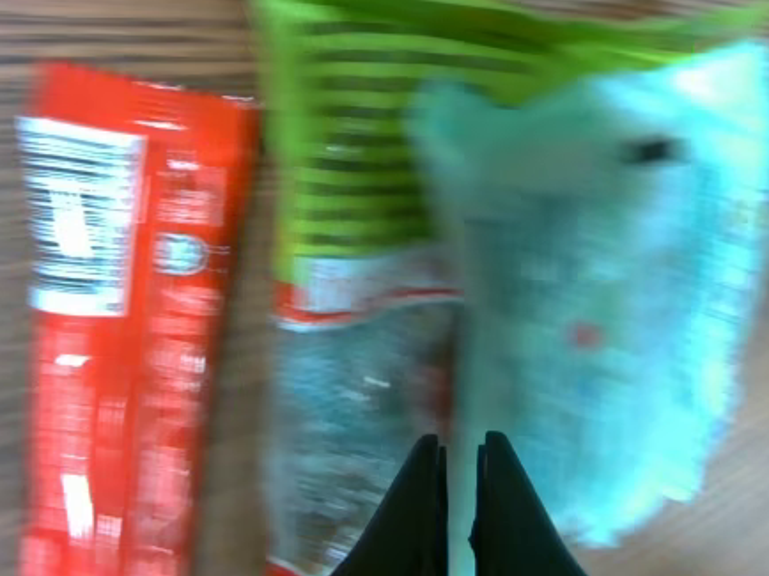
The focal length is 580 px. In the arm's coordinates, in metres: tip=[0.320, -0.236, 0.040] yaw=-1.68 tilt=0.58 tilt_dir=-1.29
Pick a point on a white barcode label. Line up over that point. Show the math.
White barcode label: pixel (80, 160)
Spot straight below the gripper: (378, 384)
Gap right in the image ≈ -0.049 m
Gap up in the image ≈ 0.048 m
Image right, in the arm's axes = (cos(yaw), sin(yaw)) = (cos(-1.68), sin(-1.68)) = (-0.109, -0.994)
Image up, in the arm's axes = (-sin(yaw), cos(yaw)) = (0.994, -0.109)
Move = gap right × image right + gap up × image up = -0.049 × (-0.109, -0.994) + 0.048 × (0.994, -0.109) = (0.053, 0.043) m
Target = tip + move = (0.320, -0.236) + (0.053, 0.043) = (0.373, -0.193) m
Distance to move = √(0.053² + 0.043²) = 0.068 m
Already lined up (within 0.02 m)? 0.068 ≥ 0.02, so no
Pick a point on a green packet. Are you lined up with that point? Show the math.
Green packet: pixel (371, 27)
Spot straight below the gripper: (378, 384)
Gap right in the image ≈ -0.002 m
Gap up in the image ≈ 0.071 m
Image right, in the arm's axes = (cos(yaw), sin(yaw)) = (cos(-1.68), sin(-1.68)) = (-0.109, -0.994)
Image up, in the arm's axes = (-sin(yaw), cos(yaw)) = (0.994, -0.109)
Move = gap right × image right + gap up × image up = -0.002 × (-0.109, -0.994) + 0.071 × (0.994, -0.109) = (0.071, -0.006) m
Target = tip + move = (0.320, -0.236) + (0.071, -0.006) = (0.391, -0.242) m
Distance to move = √(0.071² + (-0.006)²) = 0.071 m
Lined up (within 0.02 m)? 0.071 ≥ 0.02, so no
